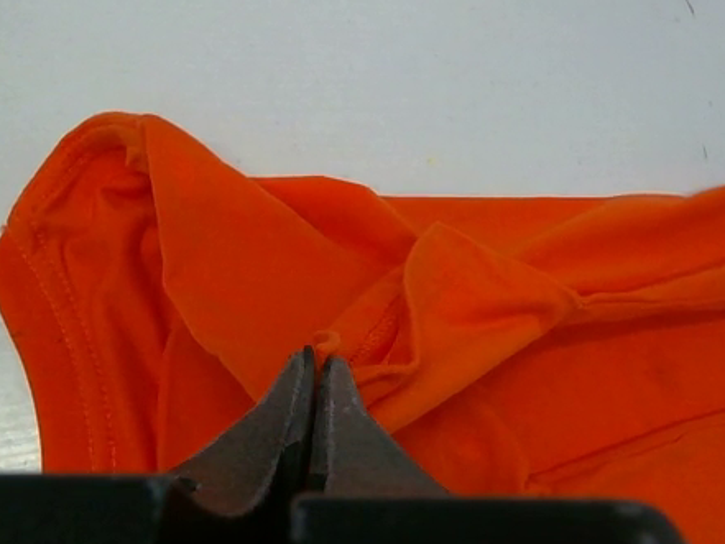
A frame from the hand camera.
Input: Estimate depth: pixel (454, 347).
Output: 27.3 cm
Input: Estimate depth: pixel (180, 405).
Output: 26.3 cm
Input: Estimate depth: pixel (104, 285).
Output: 26.9 cm
Input: Estimate depth: pixel (390, 124).
Output: 36.1 cm
